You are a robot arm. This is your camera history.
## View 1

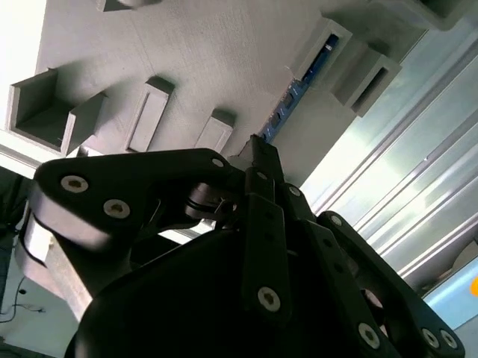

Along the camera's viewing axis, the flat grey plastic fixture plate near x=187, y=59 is 7.4 inches out.
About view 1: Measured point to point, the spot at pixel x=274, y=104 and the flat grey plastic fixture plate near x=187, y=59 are 2.5 inches apart.
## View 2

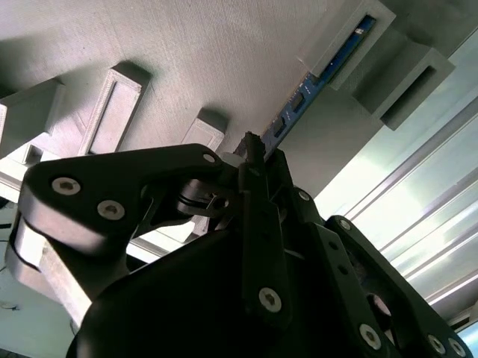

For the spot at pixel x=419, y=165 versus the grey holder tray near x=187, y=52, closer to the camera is the grey holder tray near x=187, y=52.
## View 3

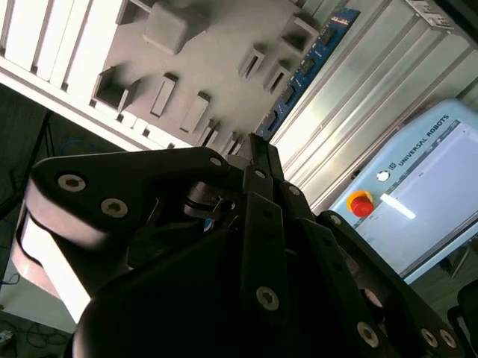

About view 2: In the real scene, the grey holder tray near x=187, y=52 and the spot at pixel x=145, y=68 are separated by 0.9 inches, point to point.
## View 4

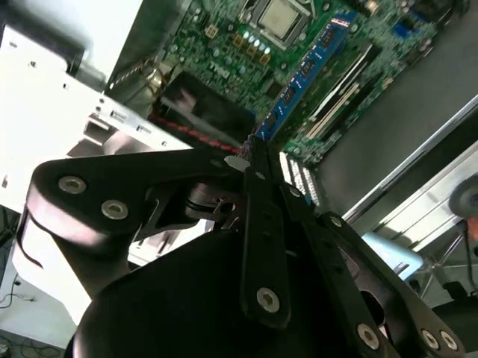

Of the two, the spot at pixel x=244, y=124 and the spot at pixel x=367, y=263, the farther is the spot at pixel x=244, y=124.
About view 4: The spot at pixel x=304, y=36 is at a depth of 13.0 inches.
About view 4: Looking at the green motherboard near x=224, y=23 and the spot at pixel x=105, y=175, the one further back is the green motherboard near x=224, y=23.
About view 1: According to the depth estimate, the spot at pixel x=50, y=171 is 3.0 inches from the camera.
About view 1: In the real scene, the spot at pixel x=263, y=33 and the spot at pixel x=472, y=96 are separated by 5.9 inches, point to point.
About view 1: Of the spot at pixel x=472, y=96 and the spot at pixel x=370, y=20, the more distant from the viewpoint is the spot at pixel x=472, y=96.
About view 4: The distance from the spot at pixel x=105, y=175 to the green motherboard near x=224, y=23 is 11.8 inches.
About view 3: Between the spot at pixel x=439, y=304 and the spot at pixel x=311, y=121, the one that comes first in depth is the spot at pixel x=311, y=121.
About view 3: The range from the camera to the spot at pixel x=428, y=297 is 72.9 inches.
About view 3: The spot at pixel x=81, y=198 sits 2.8 inches from the camera.
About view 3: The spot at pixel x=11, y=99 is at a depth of 48.8 inches.
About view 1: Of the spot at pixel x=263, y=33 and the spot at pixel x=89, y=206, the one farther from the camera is the spot at pixel x=263, y=33.
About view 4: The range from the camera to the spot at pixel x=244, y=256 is 3.0 inches.
